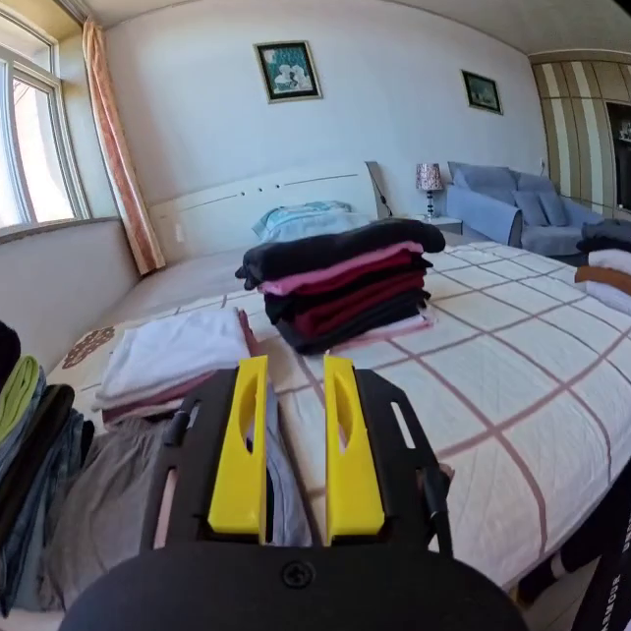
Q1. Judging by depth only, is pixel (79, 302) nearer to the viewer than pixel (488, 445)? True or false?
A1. false

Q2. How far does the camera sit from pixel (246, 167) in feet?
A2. 7.3

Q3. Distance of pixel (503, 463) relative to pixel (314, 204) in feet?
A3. 7.6

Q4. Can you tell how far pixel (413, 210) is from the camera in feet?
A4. 8.7

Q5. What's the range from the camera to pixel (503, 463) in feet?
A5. 0.9

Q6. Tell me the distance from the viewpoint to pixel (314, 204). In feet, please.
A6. 7.5

